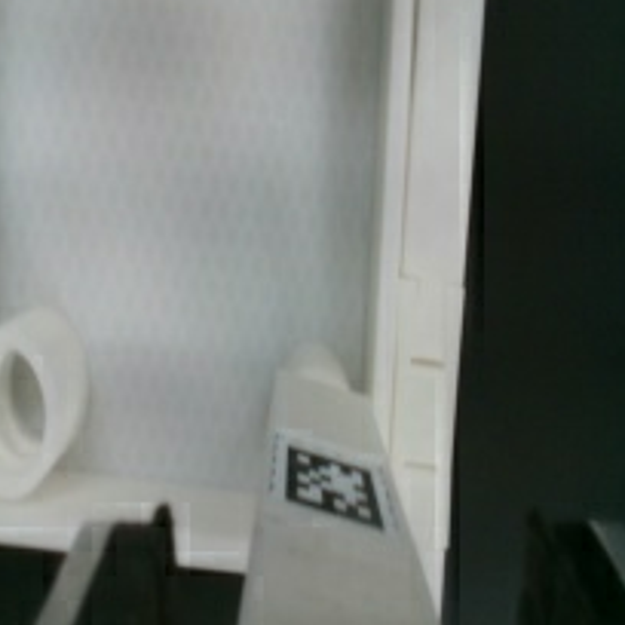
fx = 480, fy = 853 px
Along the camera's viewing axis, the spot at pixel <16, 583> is 19.5 cm out.
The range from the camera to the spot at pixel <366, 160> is 18.1 cm.
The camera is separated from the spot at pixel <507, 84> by 18.1 cm.
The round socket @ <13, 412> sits 18.6 cm from the camera.
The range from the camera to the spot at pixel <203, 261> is 18.4 cm.
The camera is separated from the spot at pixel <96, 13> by 17.5 cm.
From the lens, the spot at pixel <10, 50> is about 17.6 cm away.
